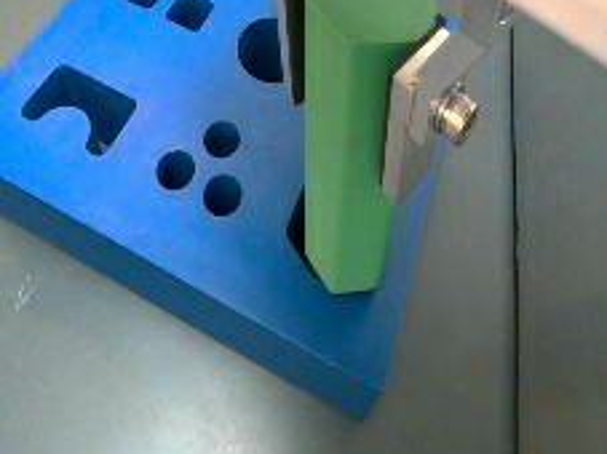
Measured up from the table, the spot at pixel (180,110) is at 2.0 inches.
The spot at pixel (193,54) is 2.0 inches above the table.
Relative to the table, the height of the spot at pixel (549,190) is 0.9 inches.
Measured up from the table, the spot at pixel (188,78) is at 2.0 inches.
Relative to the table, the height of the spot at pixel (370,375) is 2.0 inches.
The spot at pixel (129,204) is 2.0 inches above the table.
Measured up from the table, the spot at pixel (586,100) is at 1.8 inches.
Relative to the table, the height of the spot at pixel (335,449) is 0.0 inches.
